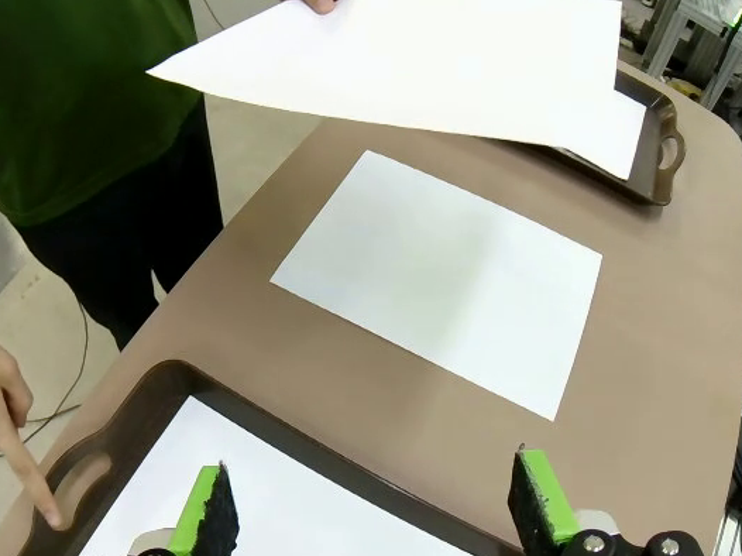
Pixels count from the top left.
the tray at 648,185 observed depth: 57.8cm.
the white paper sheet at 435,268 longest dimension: 29.6cm.
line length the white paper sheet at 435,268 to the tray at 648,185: 34.4cm.
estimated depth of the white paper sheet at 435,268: 50.1cm.
